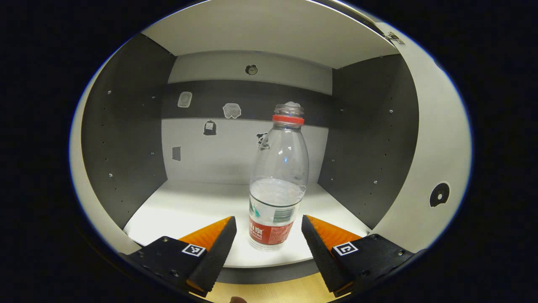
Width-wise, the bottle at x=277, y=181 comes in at 6cm.
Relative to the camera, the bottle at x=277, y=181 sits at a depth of 12cm.
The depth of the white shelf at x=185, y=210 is 22cm.
